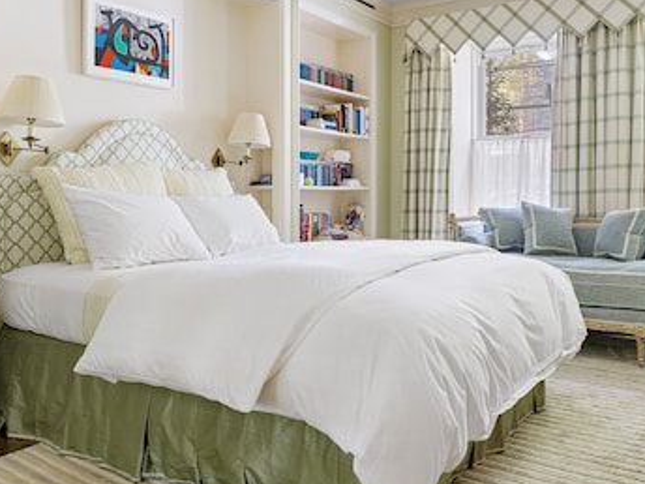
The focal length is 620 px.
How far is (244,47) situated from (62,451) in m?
2.92

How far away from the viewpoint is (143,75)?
3.67m

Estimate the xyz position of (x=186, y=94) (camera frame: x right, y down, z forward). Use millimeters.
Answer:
(-877, -965, 4003)

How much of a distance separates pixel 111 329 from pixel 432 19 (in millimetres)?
4001

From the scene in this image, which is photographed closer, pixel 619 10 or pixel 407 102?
pixel 619 10

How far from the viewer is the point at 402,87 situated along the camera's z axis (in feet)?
17.7

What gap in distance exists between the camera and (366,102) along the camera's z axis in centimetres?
525

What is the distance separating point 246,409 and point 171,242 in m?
1.21

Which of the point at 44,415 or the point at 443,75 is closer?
the point at 44,415

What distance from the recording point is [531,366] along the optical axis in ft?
7.47

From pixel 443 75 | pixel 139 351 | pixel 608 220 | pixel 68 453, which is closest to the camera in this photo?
pixel 139 351

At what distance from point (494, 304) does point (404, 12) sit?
386cm

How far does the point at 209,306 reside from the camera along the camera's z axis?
6.64ft

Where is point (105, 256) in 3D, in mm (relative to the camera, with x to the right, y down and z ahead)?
(-897, 49, 2660)

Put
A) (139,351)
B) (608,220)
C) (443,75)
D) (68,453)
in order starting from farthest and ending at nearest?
(443,75)
(608,220)
(68,453)
(139,351)

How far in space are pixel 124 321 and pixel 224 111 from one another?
239 cm

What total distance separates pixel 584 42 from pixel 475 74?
1113 mm

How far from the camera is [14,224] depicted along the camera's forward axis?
296 cm

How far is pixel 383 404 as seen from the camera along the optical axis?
160cm

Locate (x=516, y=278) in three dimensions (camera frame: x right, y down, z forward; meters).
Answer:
(0.79, 0.14, 2.47)

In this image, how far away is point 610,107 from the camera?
4.34 metres

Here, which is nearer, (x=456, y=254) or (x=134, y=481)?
(x=134, y=481)

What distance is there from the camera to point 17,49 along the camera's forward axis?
3.08 meters
